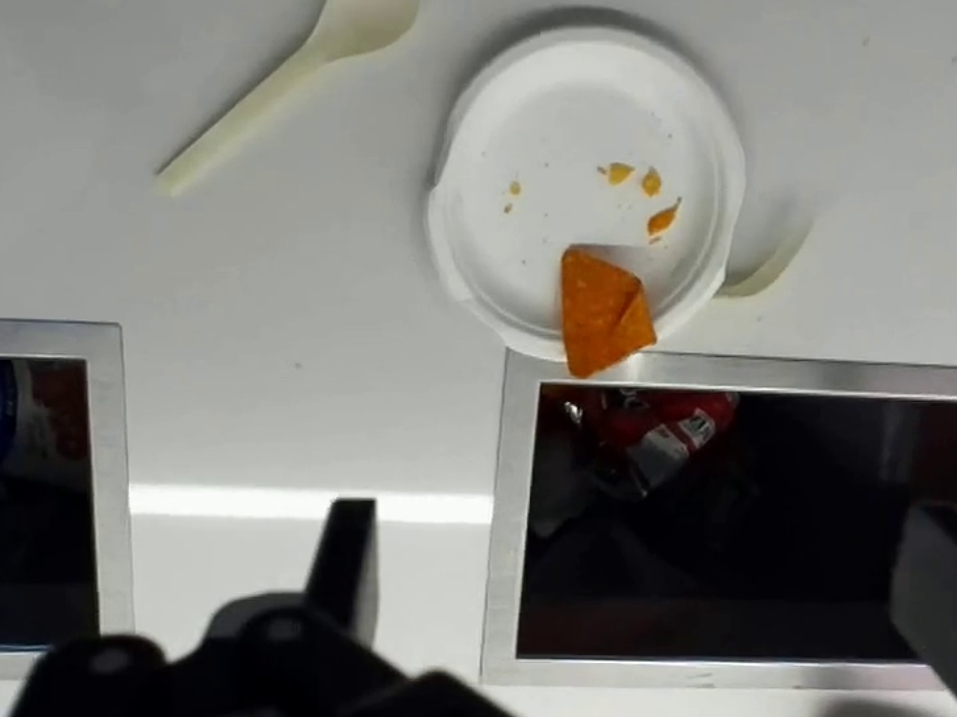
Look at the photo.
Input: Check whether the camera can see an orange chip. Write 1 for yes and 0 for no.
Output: 1
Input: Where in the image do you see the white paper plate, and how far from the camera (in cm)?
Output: [512, 119], 44.2 centimetres
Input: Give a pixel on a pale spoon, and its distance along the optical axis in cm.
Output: [260, 96], 42.7 centimetres
